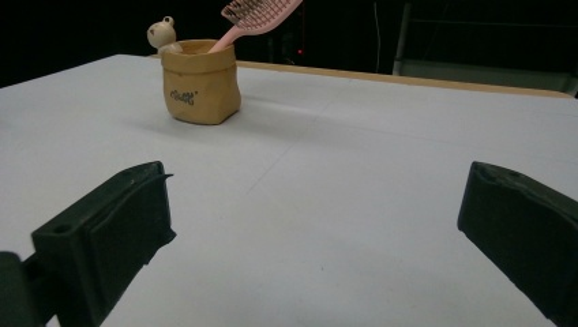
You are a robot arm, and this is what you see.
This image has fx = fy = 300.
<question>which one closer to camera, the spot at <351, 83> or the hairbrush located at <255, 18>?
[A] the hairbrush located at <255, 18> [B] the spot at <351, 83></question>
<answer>[A] the hairbrush located at <255, 18></answer>
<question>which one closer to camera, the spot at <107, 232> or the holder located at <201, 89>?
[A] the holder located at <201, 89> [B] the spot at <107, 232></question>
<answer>[B] the spot at <107, 232></answer>
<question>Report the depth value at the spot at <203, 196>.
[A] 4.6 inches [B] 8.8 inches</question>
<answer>[B] 8.8 inches</answer>
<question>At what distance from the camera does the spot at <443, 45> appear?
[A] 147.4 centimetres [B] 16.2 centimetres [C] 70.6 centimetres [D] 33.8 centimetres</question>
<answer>[A] 147.4 centimetres</answer>
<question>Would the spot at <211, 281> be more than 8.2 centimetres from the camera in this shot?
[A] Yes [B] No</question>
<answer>[A] Yes</answer>
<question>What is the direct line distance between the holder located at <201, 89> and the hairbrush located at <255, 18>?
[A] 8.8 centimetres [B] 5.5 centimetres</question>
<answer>[A] 8.8 centimetres</answer>
